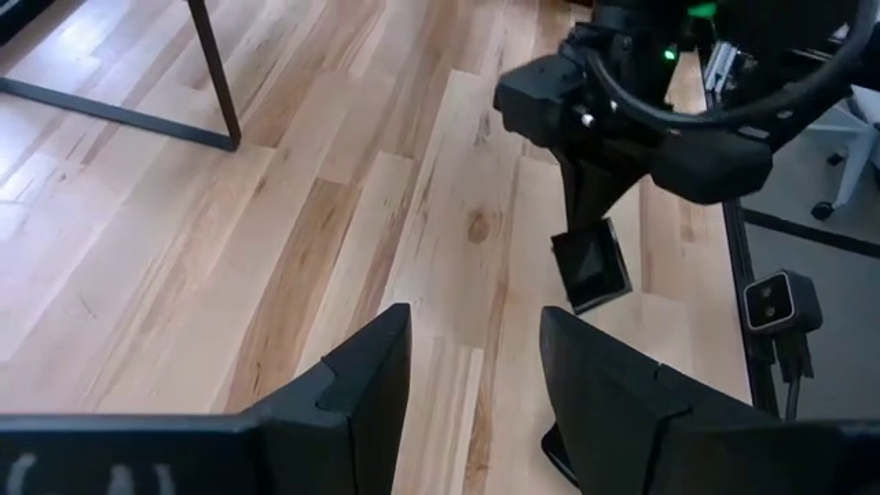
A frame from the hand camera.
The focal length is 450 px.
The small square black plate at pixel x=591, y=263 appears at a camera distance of 0.338 m.
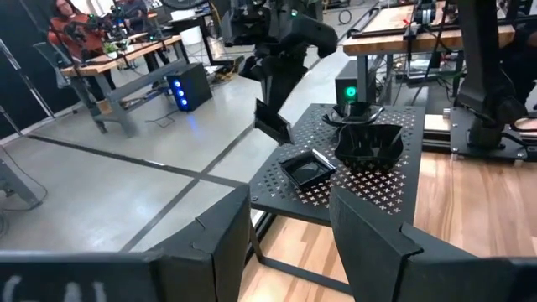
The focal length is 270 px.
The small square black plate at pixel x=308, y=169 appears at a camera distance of 0.392 m.
